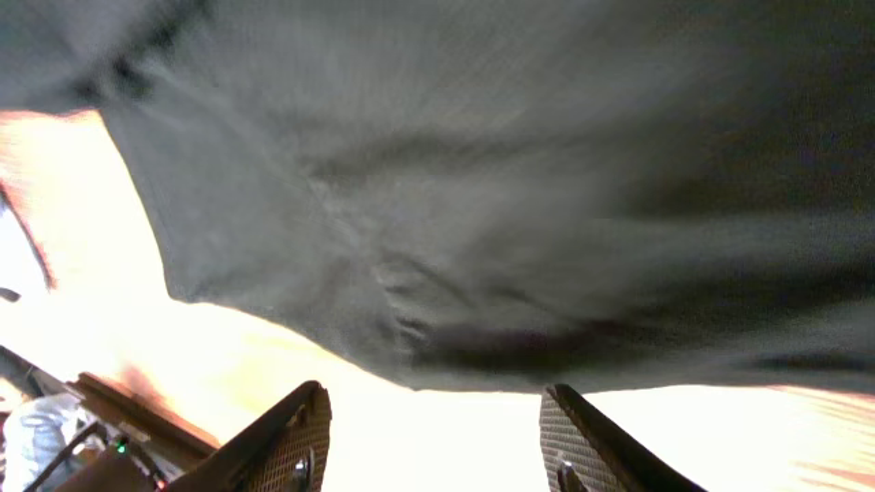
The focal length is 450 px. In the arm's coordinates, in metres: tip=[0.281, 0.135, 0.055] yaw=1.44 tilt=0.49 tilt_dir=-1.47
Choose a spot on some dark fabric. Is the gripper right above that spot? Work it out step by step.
Dark fabric: at (529, 193)
Spot straight below the gripper: (526, 260)
Offset right in the picture: about -0.002 m
Offset up in the picture: about 0.024 m
Picture right, in the arm's axes = (cos(yaw), sin(yaw)) = (cos(1.44), sin(1.44)) = (0.130, 0.991)
Picture up, in the arm's axes = (-sin(yaw), cos(yaw)) = (-0.991, 0.130)
Move = offset right * picture right + offset up * picture up = -0.002 * (0.130, 0.991) + 0.024 * (-0.991, 0.130) = (-0.024, 0.001) m
New position = tip + move = (0.281, 0.135) + (-0.024, 0.001) = (0.257, 0.136) m
Distance to move = sqrt((-0.024)^2 + 0.001^2) = 0.024 m
Lined up (within 0.02 m)? 0.024 >= 0.02, so no
